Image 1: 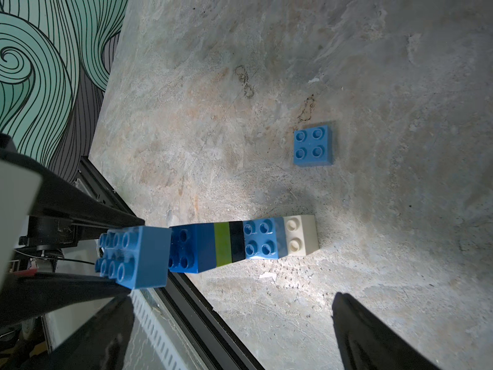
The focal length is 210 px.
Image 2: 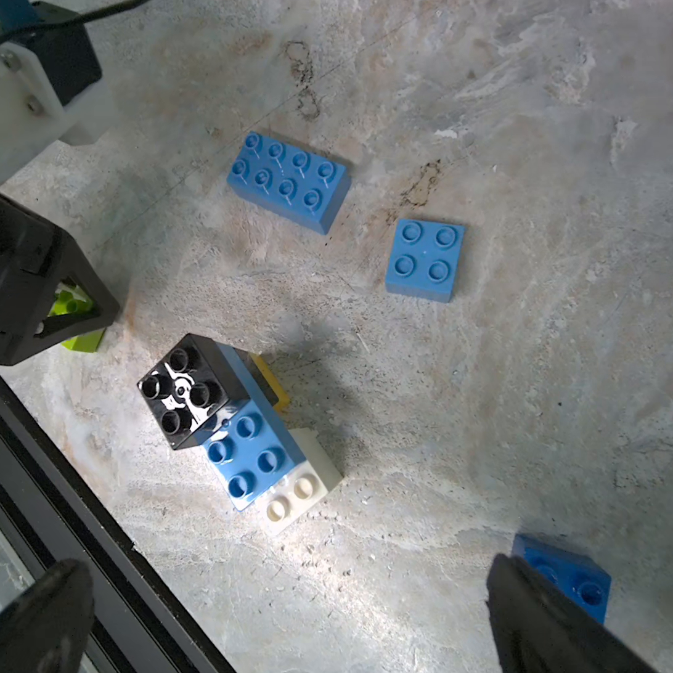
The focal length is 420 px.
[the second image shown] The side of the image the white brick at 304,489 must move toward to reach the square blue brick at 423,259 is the right.
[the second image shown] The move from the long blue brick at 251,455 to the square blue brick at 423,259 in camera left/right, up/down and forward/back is 8 cm right, 8 cm up and 3 cm forward.
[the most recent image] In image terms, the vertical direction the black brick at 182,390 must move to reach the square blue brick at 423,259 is up.
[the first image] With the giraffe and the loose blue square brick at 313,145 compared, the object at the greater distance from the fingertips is the loose blue square brick.
